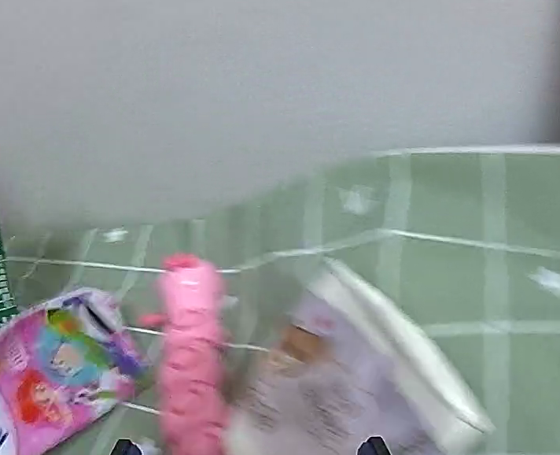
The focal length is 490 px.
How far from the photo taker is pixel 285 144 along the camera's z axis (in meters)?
0.275

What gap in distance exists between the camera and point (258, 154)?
0.284 m

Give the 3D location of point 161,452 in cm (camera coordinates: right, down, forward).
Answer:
(-5.4, 10.2, 20.1)

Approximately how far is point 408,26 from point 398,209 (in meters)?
0.089

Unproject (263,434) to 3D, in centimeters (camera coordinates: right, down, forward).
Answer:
(-0.6, 7.8, 17.1)

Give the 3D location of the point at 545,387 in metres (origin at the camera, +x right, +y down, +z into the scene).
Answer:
(0.093, 0.050, 0.143)

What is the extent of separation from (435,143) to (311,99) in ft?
0.224

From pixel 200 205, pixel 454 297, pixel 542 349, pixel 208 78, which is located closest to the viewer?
pixel 542 349

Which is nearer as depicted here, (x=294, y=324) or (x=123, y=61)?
(x=294, y=324)

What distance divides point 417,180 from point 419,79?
52 mm

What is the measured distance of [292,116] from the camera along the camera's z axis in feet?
0.861

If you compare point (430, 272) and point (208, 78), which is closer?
point (430, 272)

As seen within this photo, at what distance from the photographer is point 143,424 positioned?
0.214 meters

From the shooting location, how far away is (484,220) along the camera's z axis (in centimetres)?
20.3

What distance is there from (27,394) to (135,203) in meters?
0.169

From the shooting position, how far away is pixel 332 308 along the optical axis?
18.7 centimetres

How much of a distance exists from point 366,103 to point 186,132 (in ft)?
0.361

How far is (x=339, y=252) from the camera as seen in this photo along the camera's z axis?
0.225m

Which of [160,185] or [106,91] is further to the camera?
[160,185]

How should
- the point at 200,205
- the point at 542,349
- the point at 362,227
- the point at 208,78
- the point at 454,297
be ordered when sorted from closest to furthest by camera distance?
the point at 542,349 < the point at 454,297 < the point at 362,227 < the point at 208,78 < the point at 200,205

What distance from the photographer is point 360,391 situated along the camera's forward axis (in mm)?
163

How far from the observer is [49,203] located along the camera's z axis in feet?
1.191

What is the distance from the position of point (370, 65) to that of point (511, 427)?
0.573ft
